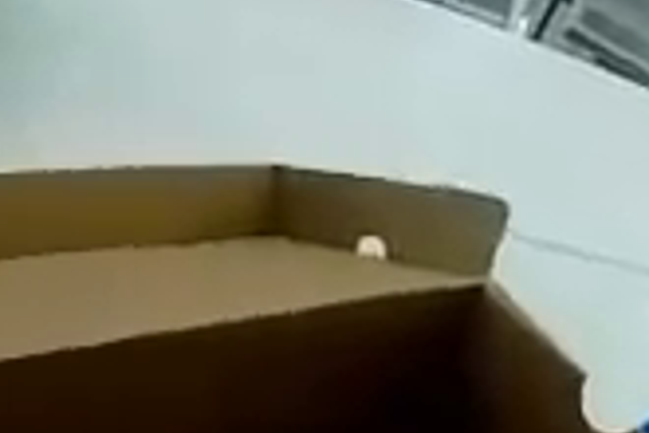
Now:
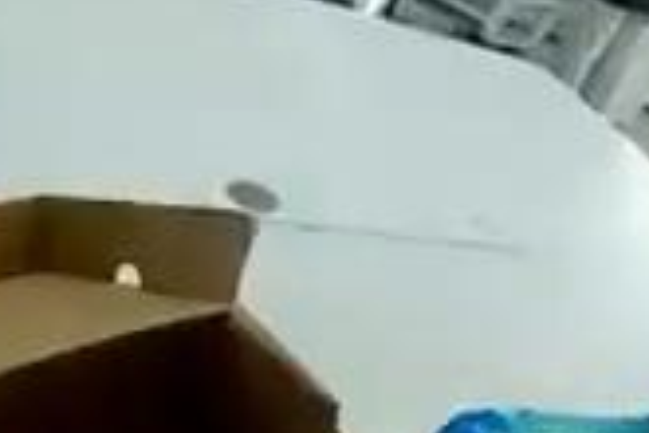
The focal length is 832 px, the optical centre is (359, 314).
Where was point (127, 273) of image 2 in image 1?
[371, 244]
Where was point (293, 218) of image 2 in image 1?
hidden
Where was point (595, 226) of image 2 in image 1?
out of view
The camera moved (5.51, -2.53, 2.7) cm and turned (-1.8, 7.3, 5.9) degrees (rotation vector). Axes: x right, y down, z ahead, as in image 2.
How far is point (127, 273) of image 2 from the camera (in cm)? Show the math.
Same point in image 1: (371, 244)
Lens distortion: too large to triangulate
Depth by eye ≈ 36.8 cm
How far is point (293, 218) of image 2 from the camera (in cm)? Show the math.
Same point in image 1: hidden, so can't triangulate
Depth by eye ≈ 58.4 cm
